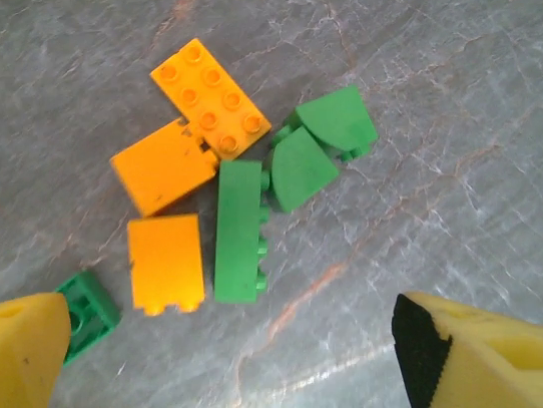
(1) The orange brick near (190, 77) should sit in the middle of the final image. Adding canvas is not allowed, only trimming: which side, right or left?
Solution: right
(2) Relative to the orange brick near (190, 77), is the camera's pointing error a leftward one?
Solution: no
